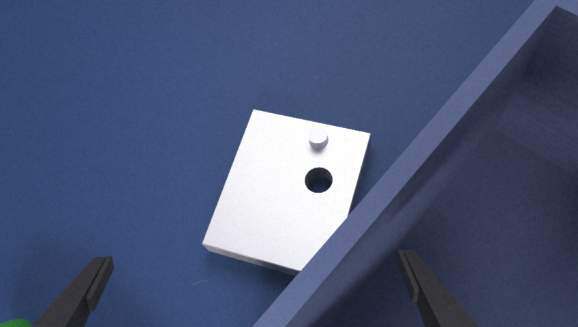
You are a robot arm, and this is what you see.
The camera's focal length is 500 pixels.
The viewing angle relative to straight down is 26 degrees.
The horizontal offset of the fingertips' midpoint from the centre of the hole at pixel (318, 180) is 6.3 centimeters.
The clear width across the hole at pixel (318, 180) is 1.5 centimeters.
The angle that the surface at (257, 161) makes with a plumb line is 90 degrees.
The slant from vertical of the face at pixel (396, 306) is 90 degrees.
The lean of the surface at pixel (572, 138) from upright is 0 degrees.
